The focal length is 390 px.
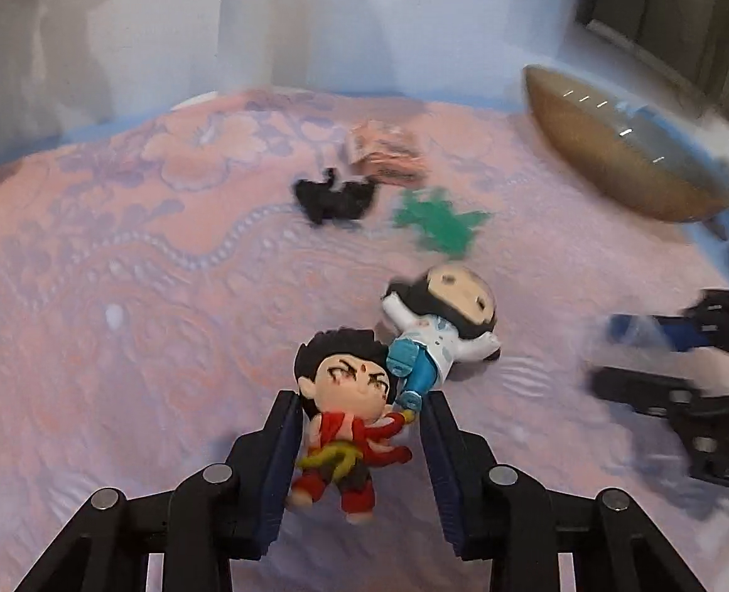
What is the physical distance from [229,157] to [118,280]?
0.346 feet

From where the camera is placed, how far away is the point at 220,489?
7.0 centimetres

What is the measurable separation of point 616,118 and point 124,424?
22.29 inches

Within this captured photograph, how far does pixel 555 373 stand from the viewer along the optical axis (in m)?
0.17

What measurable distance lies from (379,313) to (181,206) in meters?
0.13

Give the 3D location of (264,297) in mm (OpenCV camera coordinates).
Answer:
(-45, 1, 172)

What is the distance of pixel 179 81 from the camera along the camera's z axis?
12.08 inches

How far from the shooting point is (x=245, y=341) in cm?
15.6

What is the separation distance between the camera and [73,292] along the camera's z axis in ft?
0.50

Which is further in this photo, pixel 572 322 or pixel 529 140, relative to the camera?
pixel 529 140

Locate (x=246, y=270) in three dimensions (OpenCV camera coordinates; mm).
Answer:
(-57, -13, 182)

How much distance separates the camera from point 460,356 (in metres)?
0.14

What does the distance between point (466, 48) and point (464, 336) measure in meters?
0.42

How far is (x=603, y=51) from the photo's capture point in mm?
447

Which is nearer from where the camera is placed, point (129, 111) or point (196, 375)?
point (196, 375)

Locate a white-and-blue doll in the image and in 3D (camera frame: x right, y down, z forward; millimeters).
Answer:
(441, 323), at (28, 10, 137)

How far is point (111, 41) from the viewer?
24.1 cm

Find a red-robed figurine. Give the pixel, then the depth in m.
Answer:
[347, 417], 0.103 m

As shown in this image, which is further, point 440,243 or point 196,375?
point 440,243
